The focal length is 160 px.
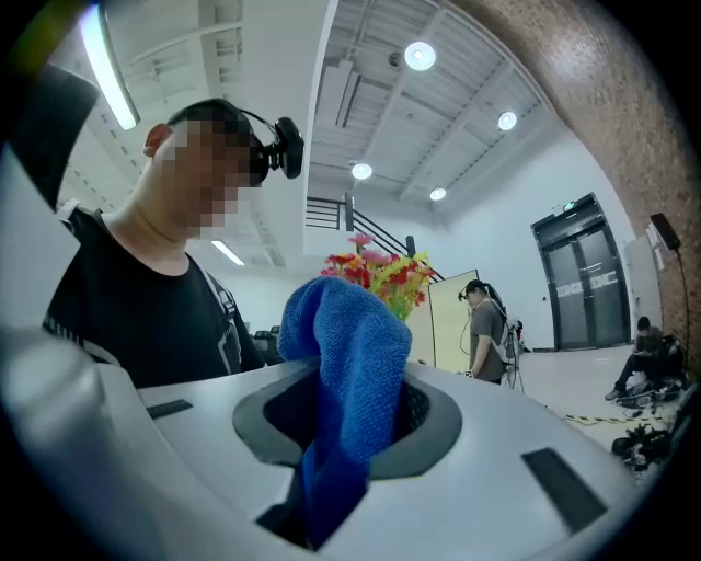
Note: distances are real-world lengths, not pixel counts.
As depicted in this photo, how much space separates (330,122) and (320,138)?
0.576 meters

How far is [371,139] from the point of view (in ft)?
12.434

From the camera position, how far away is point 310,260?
11.064 feet

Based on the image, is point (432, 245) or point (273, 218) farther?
point (432, 245)

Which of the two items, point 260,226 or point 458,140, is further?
point 458,140

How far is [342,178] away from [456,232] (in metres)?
4.601

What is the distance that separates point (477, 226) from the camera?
4584 mm

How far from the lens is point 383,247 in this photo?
395.3 centimetres

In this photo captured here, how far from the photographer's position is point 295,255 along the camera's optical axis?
3.145 m

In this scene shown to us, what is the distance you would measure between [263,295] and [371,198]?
4.769 metres

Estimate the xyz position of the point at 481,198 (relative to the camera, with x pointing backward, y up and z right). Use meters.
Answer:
(-4.336, 2.555, 4.314)

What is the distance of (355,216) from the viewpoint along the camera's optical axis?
4215 millimetres

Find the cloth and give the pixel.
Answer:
(348, 361)

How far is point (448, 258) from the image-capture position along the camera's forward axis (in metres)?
5.807

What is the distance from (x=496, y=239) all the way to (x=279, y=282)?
6.392 m

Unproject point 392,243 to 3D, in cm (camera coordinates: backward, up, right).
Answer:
(-453.5, 91.2, 117.9)

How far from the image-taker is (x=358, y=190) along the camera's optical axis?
5613 mm

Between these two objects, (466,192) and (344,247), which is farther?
(466,192)
